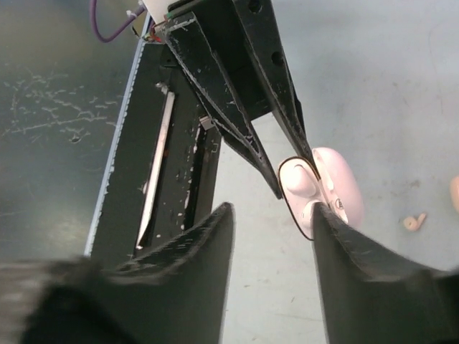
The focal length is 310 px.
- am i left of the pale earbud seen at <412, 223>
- yes
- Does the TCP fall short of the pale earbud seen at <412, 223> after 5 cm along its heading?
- yes
